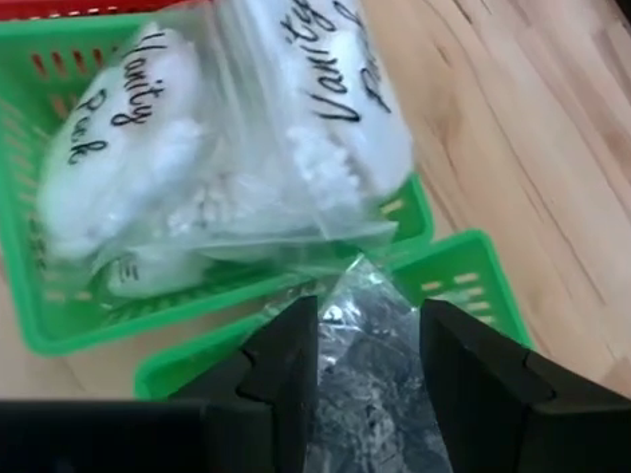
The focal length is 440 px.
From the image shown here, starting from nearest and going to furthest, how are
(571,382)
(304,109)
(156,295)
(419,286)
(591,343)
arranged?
(571,382) → (304,109) → (156,295) → (419,286) → (591,343)

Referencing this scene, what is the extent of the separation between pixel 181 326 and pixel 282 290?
0.067 meters

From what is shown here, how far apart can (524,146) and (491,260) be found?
0.132 metres

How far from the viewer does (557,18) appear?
31.5cm

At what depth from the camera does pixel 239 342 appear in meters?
0.156

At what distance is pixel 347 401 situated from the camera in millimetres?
145

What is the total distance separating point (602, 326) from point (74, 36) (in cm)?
32.2

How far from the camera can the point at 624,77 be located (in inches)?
12.76

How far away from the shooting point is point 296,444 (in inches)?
3.03

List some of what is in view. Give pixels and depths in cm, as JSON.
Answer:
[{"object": "white packets", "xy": [221, 115], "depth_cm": 13.3}]

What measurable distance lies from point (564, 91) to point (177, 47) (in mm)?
276

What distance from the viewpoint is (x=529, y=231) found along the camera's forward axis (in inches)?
10.62

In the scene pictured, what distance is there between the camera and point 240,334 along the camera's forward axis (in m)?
0.153

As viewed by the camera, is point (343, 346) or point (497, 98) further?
point (497, 98)

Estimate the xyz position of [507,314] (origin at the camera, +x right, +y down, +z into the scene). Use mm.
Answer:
(84, 34, 188)

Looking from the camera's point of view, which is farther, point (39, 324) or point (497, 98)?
point (497, 98)

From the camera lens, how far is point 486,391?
0.226 feet

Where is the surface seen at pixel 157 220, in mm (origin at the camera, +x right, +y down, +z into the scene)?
(-51, -5, 143)
